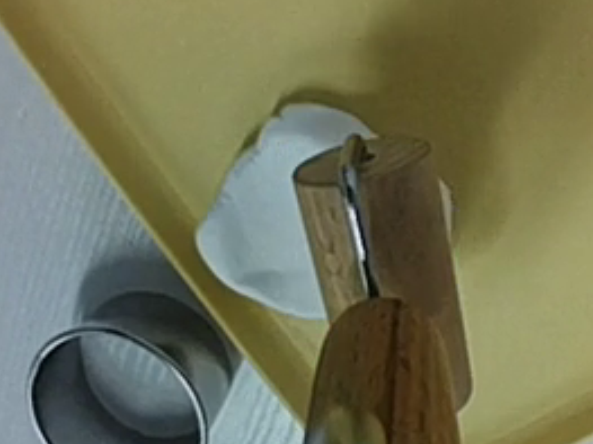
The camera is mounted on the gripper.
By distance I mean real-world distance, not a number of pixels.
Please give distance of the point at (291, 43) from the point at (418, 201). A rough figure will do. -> 3 inches
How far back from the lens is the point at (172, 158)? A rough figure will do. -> 9 inches
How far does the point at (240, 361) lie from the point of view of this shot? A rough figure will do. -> 10 inches
